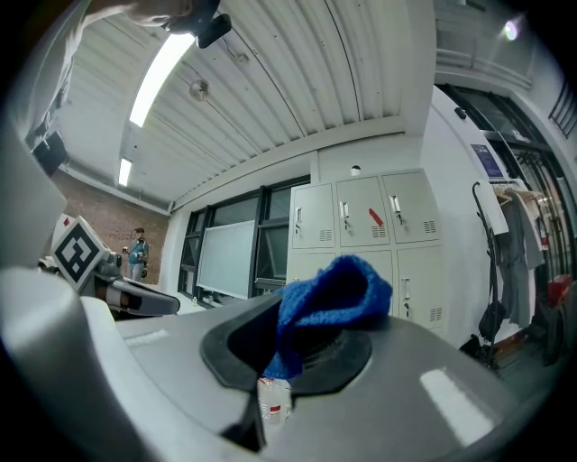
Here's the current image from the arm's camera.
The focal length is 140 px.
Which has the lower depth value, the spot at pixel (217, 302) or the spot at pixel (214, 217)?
The spot at pixel (217, 302)
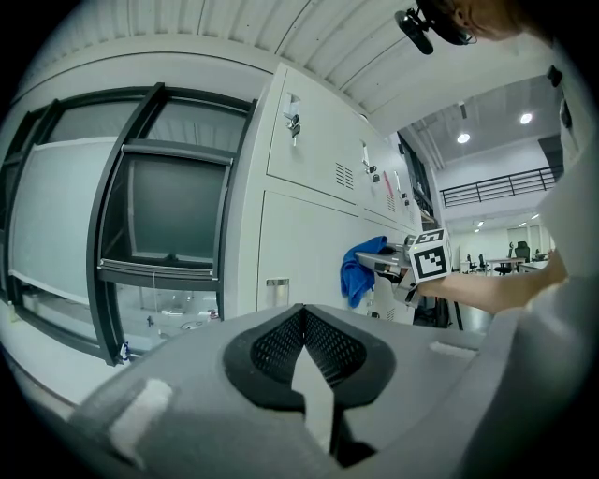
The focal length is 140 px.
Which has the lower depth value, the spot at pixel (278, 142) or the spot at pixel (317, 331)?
The spot at pixel (317, 331)
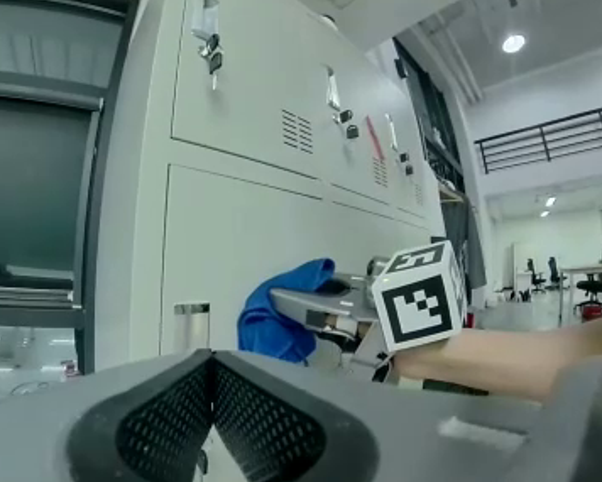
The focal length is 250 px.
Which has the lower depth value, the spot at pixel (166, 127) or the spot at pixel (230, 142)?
The spot at pixel (166, 127)
